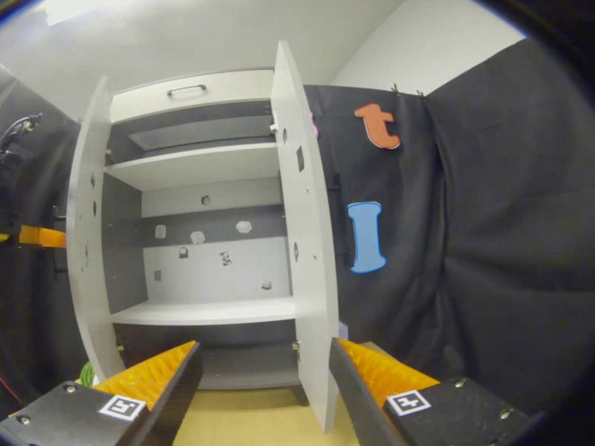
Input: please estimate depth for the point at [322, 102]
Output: About 1.039 m
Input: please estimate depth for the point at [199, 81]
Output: About 0.579 m
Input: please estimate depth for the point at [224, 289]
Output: About 0.804 m
